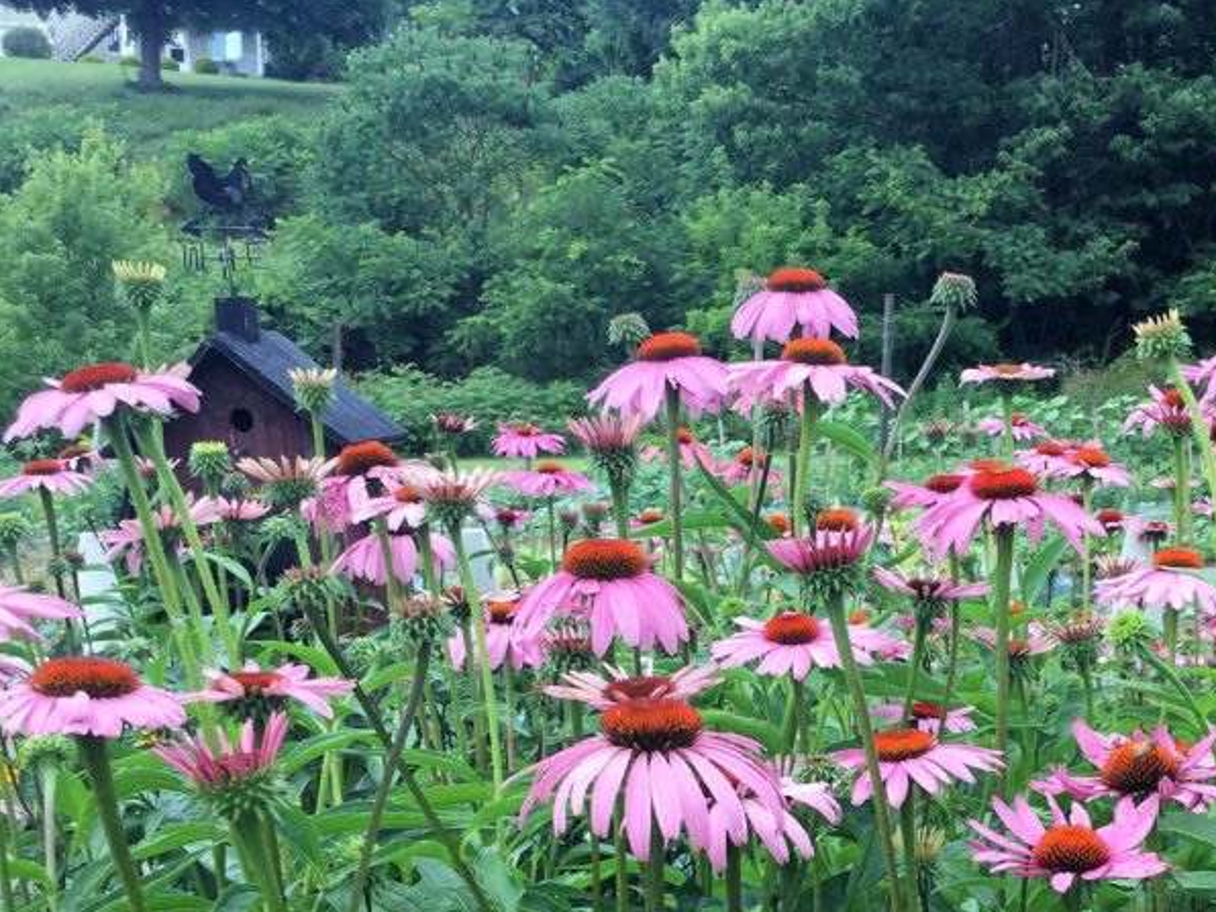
| the wooden birdhouse at (264, 394) z distance from camera (meters) | 2.19 |
